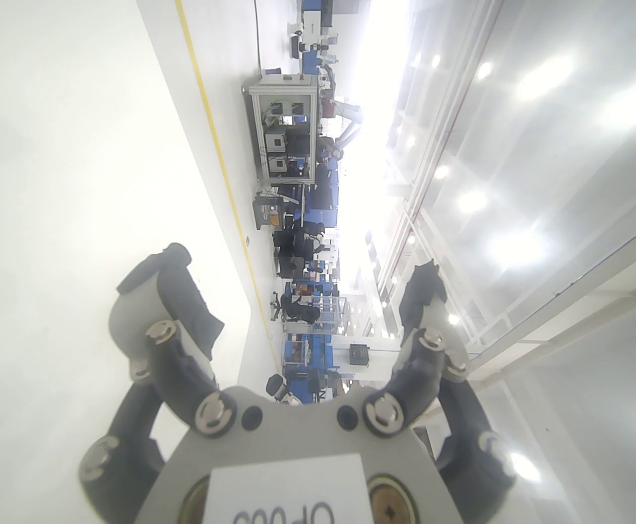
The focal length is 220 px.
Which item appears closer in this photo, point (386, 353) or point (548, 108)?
point (548, 108)

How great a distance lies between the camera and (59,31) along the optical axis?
233mm

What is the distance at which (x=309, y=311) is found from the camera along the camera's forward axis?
488.5cm

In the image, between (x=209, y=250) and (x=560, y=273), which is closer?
(x=209, y=250)

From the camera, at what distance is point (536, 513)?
3.15 m

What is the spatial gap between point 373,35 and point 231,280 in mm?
7377

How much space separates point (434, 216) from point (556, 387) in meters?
3.87

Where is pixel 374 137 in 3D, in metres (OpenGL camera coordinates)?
(2.098, 3.731, -6.730)

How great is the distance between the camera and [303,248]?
15.587 feet

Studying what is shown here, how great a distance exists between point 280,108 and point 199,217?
92.63 inches

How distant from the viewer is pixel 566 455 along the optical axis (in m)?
2.98

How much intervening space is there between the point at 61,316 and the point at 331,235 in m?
6.27

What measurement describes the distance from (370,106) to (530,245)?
5.34m

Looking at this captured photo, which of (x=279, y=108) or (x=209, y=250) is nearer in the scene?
(x=209, y=250)

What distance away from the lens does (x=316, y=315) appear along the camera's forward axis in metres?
4.90

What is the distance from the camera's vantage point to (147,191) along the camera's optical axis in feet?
1.20

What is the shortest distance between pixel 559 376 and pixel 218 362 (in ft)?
16.44

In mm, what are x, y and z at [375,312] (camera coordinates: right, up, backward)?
(2226, -1656, -7026)

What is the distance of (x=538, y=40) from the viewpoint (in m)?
3.42

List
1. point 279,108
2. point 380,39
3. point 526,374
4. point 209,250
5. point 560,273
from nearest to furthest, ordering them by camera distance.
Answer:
point 209,250 → point 279,108 → point 560,273 → point 526,374 → point 380,39

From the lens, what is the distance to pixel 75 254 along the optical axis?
254 mm

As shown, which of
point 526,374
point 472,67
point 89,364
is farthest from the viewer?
point 472,67

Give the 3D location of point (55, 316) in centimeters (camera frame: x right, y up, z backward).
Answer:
(-26.6, -6.0, -23.6)
